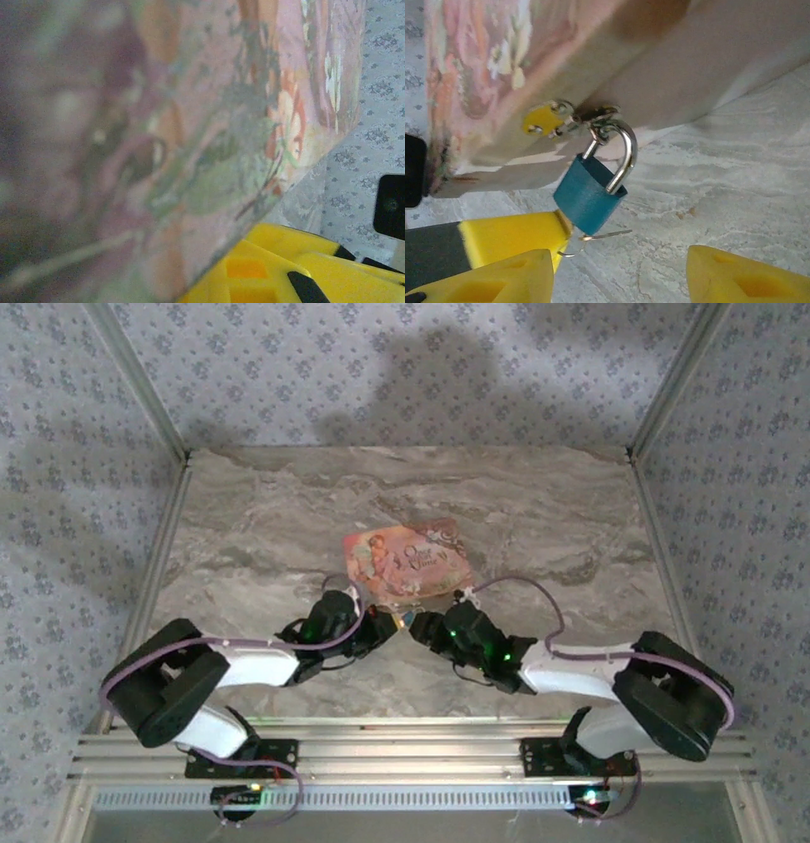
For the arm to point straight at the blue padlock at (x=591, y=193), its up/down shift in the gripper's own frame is 0.5 inches up.
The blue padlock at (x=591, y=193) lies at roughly 4.1 inches from the camera.
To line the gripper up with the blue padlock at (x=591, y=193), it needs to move 0.4 inches left.
